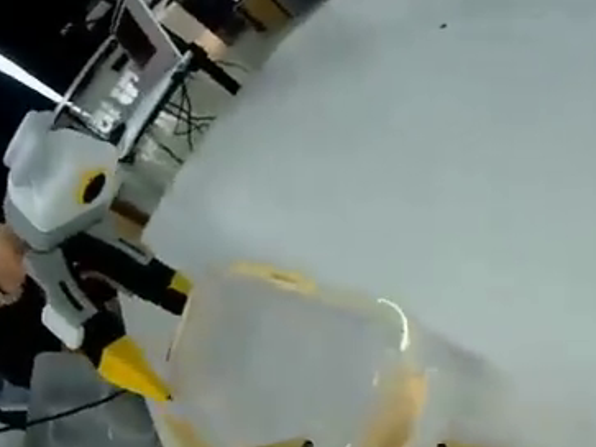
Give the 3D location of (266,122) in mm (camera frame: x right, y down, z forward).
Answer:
(-50, -151, 507)

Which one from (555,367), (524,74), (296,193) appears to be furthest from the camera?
(296,193)

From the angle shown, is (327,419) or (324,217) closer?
(327,419)

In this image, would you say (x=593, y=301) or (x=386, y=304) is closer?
(x=593, y=301)

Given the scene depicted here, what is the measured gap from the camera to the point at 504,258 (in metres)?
0.169

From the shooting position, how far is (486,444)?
12.4 centimetres

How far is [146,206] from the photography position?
2.153 m

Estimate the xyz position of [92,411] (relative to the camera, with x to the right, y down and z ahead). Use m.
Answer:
(-0.290, 0.224, 0.357)

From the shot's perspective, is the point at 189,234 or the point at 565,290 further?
the point at 189,234

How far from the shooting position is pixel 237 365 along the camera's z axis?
27.8cm

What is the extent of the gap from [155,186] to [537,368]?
2294 mm

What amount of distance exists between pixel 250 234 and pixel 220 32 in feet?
17.524

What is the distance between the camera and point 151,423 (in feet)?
1.230

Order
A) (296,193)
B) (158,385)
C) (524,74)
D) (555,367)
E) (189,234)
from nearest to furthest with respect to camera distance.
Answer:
1. (555,367)
2. (158,385)
3. (524,74)
4. (296,193)
5. (189,234)

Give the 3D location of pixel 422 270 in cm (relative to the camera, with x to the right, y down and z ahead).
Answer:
(7.7, 2.8, 20.4)

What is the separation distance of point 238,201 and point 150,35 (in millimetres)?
560

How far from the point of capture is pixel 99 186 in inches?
8.28

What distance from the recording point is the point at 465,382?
0.149m

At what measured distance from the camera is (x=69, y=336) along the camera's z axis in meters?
0.176

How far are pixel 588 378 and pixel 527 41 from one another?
0.975ft

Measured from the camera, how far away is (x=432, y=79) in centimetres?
30.1

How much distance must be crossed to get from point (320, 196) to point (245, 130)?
292 millimetres

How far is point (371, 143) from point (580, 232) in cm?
19.7
